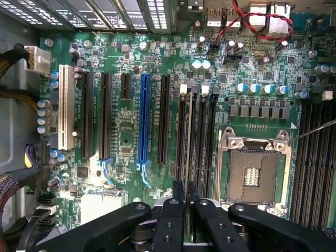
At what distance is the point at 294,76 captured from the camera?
0.670 feet

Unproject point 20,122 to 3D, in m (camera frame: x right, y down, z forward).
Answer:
(-0.144, -0.006, 0.199)

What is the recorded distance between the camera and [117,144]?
219mm

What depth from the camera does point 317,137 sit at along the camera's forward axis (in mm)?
206

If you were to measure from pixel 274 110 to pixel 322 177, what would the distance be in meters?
0.088

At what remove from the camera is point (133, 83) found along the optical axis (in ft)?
0.694

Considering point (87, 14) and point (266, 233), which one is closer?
point (266, 233)

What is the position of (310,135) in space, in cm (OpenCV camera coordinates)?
(14.5, 0.7, 20.7)

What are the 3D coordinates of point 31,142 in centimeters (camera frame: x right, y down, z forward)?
(-14.2, 1.5, 21.3)

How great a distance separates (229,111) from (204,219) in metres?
0.137

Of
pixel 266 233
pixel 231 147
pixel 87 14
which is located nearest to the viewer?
pixel 266 233

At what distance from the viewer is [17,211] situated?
212mm

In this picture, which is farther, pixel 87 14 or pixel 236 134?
pixel 236 134

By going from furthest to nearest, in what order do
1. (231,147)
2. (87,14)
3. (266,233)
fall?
(231,147), (87,14), (266,233)

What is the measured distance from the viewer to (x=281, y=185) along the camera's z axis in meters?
0.214

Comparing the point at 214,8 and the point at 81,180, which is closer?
the point at 214,8

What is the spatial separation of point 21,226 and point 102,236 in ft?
0.696

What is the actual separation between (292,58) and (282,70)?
15 mm

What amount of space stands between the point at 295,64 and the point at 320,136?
77 millimetres

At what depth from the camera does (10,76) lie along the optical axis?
0.616ft

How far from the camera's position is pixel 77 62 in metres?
0.209

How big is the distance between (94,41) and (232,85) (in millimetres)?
147

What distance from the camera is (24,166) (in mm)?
205
